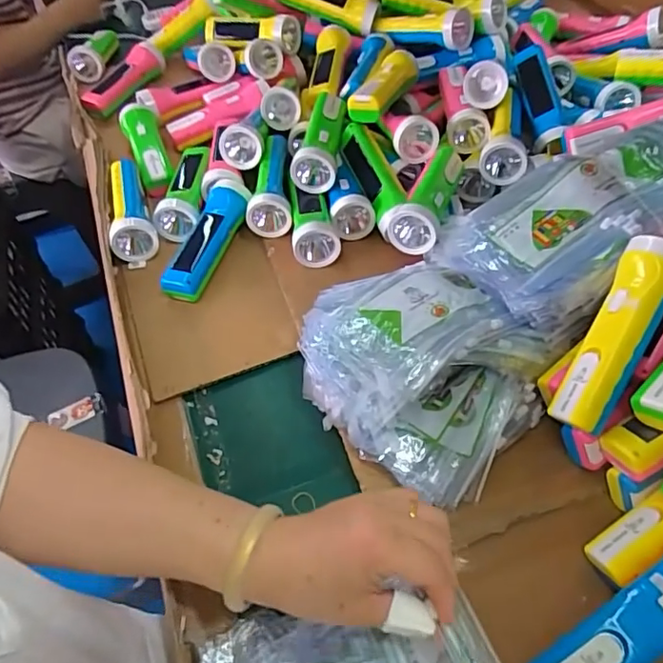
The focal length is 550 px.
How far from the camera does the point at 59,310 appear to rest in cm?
129.7

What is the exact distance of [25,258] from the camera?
3.951ft

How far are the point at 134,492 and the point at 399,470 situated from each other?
0.206 meters

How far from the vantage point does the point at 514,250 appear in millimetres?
510

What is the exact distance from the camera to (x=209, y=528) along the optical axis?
34.6 centimetres

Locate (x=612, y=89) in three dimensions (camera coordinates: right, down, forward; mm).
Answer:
(353, -303, 679)

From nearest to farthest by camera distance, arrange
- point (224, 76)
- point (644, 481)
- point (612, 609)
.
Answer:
point (612, 609) → point (644, 481) → point (224, 76)

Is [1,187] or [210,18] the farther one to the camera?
[1,187]

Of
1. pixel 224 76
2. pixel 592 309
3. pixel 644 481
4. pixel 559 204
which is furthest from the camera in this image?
pixel 224 76

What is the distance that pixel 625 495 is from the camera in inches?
16.80

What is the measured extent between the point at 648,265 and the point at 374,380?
0.775 feet

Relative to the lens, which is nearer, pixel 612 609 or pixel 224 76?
pixel 612 609

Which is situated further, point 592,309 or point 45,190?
point 45,190

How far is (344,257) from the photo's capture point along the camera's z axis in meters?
0.680

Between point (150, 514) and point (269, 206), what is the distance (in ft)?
1.355

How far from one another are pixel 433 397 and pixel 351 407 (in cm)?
7.3

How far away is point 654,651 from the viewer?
33.3 centimetres

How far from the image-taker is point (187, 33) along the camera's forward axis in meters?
0.973

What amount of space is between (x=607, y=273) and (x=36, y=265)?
119.6 centimetres

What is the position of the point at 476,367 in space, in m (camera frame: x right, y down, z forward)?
(0.131, 0.032, 0.482)

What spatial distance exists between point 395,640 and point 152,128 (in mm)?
756

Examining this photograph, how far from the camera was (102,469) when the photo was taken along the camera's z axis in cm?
37.7

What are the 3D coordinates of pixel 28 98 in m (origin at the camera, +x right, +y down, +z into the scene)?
(-0.625, -0.481, 1.191)
